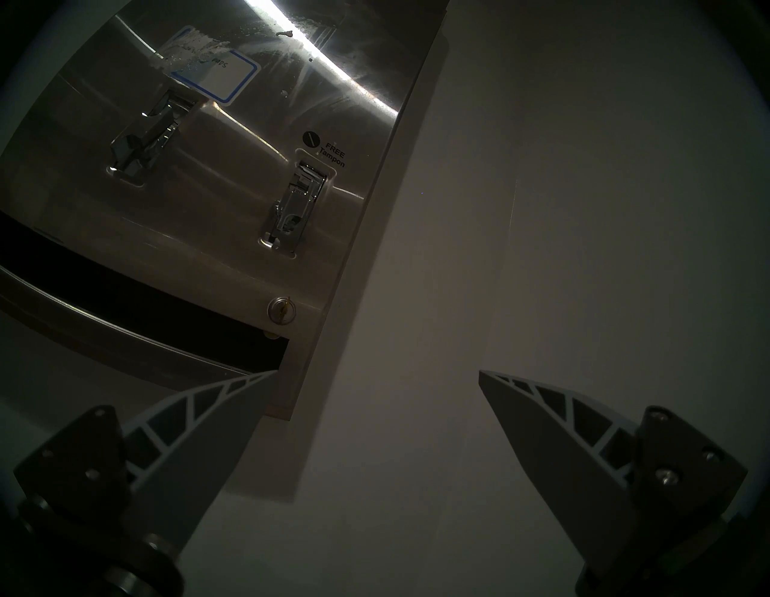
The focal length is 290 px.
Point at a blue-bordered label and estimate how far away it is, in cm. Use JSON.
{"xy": [217, 75], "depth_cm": 21.3}
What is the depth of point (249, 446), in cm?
25.8
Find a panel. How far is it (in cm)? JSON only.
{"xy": [232, 250], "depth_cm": 21.7}
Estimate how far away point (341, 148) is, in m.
0.268
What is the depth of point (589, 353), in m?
0.334
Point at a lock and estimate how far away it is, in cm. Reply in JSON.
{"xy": [282, 310], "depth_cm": 23.2}
